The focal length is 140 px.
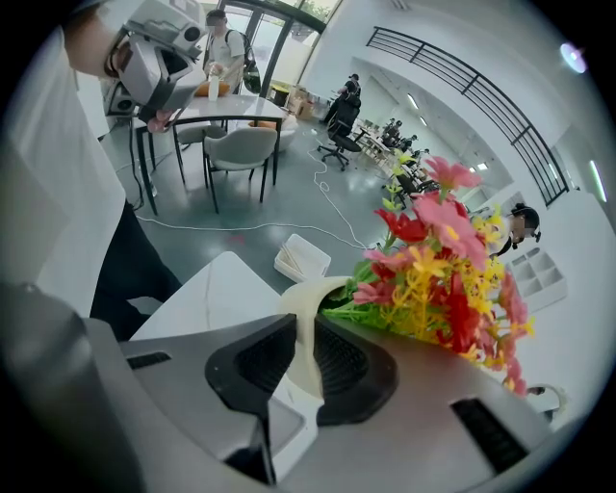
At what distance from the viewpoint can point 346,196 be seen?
202.1 cm

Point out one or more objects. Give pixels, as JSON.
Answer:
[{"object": "cream pot", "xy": [310, 289]}]

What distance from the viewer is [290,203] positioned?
1529mm

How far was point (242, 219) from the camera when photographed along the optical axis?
122.5 cm

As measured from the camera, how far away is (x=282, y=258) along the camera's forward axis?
3.744 feet

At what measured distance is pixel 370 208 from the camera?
2.143 m

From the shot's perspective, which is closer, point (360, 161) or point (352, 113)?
point (352, 113)

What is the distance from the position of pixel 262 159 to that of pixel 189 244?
0.843 metres

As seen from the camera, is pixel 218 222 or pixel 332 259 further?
pixel 332 259

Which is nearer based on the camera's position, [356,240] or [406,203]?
[356,240]

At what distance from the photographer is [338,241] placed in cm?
155.0

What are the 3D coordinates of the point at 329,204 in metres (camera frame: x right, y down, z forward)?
(0.279, -0.487, 1.782)

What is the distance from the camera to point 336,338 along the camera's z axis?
0.068 metres

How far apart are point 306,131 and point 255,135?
287.7cm

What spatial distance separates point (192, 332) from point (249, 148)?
2.987ft

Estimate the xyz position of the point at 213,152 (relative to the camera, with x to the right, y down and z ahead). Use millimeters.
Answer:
(-580, -559, 718)

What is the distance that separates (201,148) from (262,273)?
5.963 ft

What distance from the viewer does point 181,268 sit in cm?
85.4
